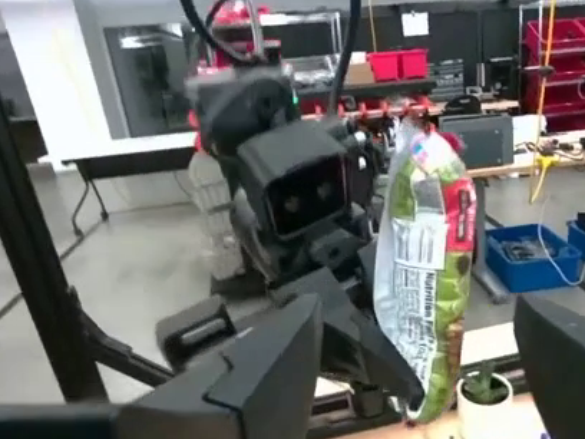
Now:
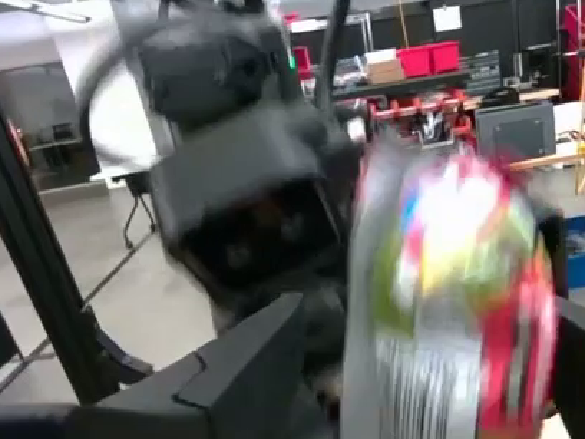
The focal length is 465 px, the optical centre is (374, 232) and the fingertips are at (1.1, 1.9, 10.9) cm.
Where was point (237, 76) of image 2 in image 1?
[259, 105]
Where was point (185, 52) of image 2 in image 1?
[227, 87]
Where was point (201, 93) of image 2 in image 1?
[237, 115]
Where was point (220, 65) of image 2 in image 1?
[247, 96]
